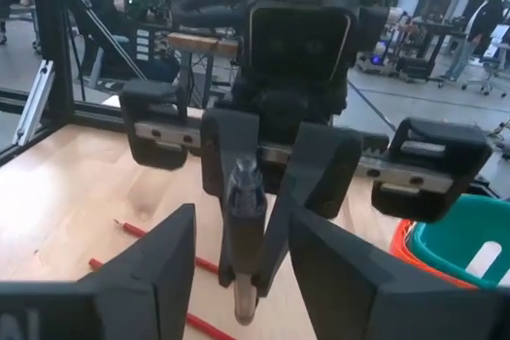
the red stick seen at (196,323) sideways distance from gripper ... left by 2.1 cm
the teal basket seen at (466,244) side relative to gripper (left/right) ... right
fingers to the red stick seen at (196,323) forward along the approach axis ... 10.6 cm
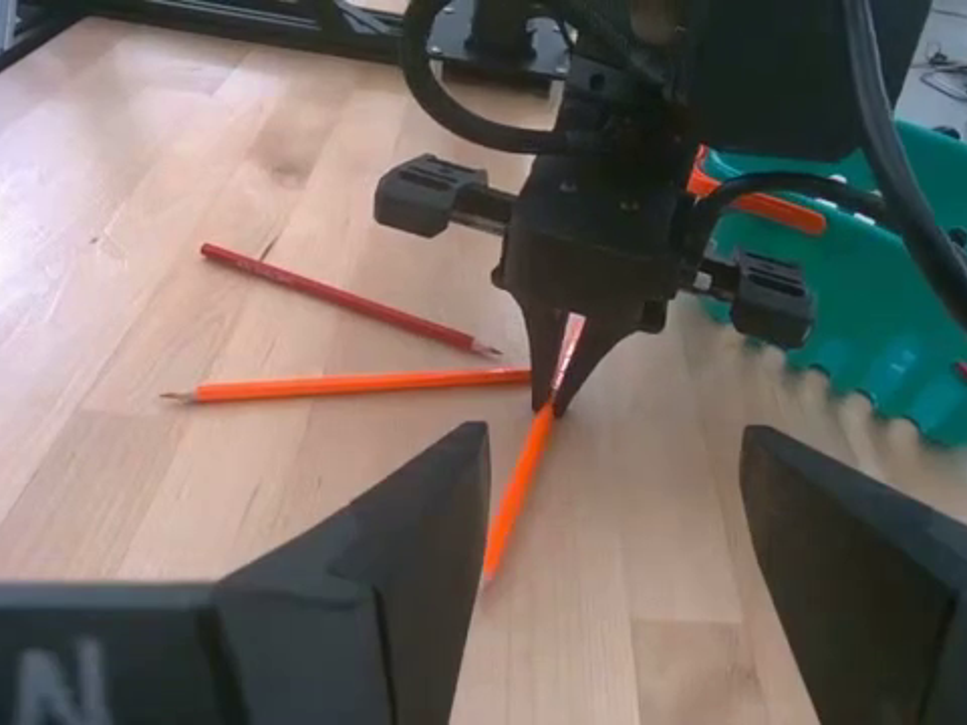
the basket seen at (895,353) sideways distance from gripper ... right by 15.9 cm
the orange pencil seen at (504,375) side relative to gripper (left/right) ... left
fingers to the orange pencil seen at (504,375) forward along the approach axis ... 20.8 cm
